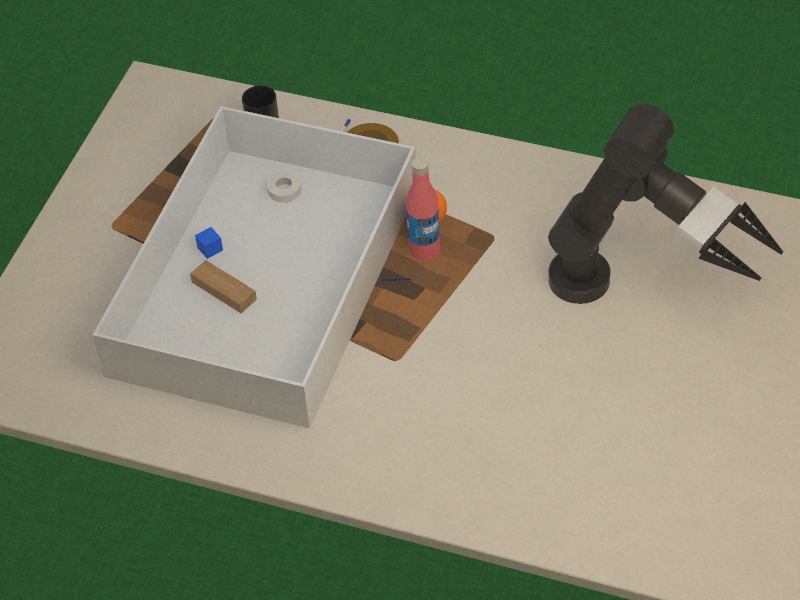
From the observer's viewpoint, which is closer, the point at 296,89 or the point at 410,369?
the point at 410,369

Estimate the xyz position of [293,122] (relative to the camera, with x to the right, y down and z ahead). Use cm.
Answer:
(-20.5, -34.2, 373.2)

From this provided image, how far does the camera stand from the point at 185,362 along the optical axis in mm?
3378

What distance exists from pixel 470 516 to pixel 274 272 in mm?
661

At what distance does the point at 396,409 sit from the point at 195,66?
2.176 metres

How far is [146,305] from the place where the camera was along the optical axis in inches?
141.87

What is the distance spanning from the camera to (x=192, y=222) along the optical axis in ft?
12.251

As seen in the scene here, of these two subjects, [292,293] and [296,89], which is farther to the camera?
[296,89]

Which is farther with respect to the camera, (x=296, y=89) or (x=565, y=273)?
(x=296, y=89)

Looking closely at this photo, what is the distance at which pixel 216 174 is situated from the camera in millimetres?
3814

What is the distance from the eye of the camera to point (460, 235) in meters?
3.685

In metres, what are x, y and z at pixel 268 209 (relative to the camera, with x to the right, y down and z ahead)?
(-0.255, -0.175, 3.747)

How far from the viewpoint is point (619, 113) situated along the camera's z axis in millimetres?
5159

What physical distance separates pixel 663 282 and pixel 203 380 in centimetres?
87.2

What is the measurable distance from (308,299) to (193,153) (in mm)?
462

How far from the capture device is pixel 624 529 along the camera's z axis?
127.64 inches

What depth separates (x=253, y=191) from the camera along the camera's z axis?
148.82 inches
